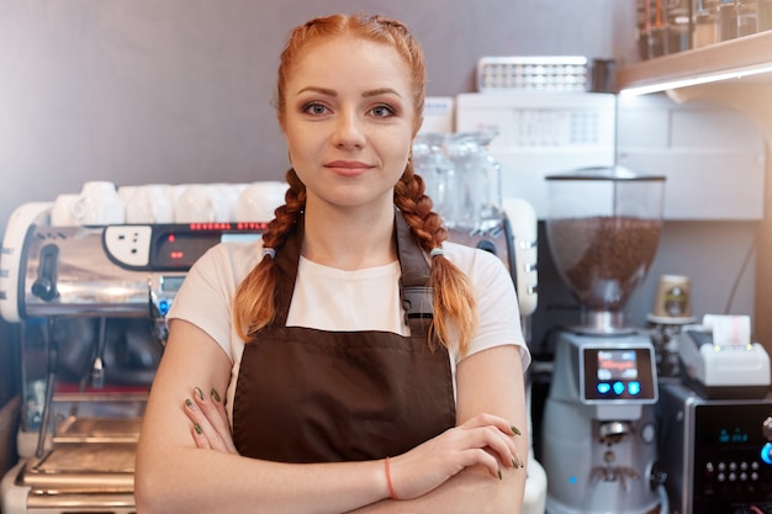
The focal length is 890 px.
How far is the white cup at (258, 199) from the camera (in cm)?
220.3
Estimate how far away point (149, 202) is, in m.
2.27
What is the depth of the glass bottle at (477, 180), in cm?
231.8
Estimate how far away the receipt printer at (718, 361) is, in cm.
225.0
